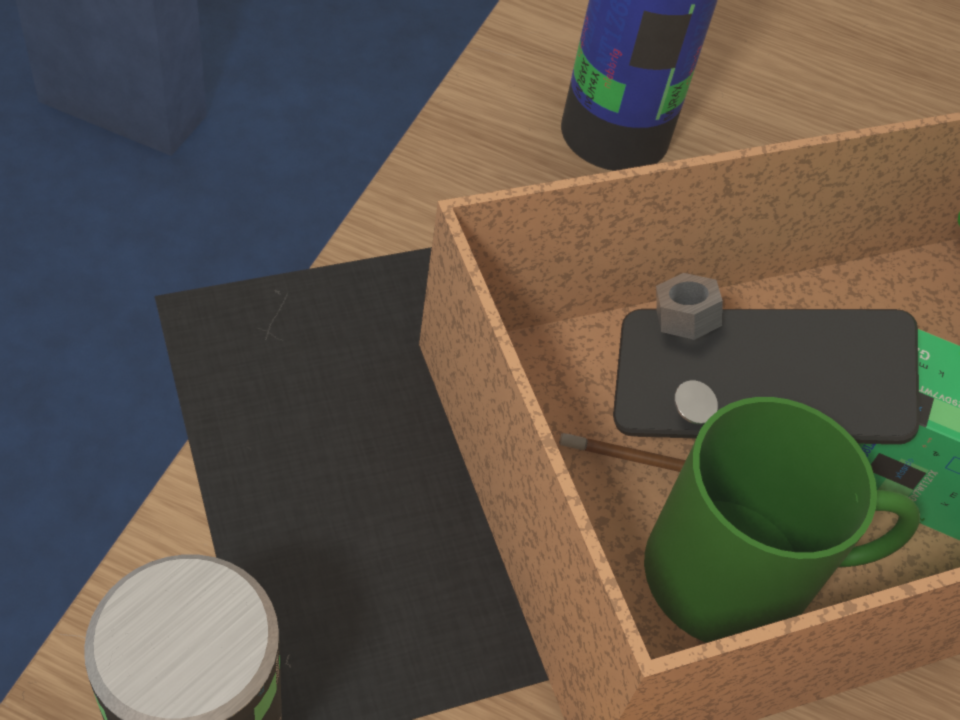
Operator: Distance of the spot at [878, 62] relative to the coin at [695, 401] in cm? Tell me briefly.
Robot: ~42.7 centimetres
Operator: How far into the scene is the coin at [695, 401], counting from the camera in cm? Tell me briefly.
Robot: It's about 62.4 centimetres away.
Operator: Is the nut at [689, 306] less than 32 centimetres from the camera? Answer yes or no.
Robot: No
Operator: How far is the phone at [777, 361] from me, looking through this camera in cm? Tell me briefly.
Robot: It's 63.2 centimetres away.
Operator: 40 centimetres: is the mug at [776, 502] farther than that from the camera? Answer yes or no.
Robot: Yes
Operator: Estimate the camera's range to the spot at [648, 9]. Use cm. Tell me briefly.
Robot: 71.0 centimetres, roughly.
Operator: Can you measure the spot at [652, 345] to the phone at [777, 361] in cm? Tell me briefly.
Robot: My estimate is 6.6 centimetres.
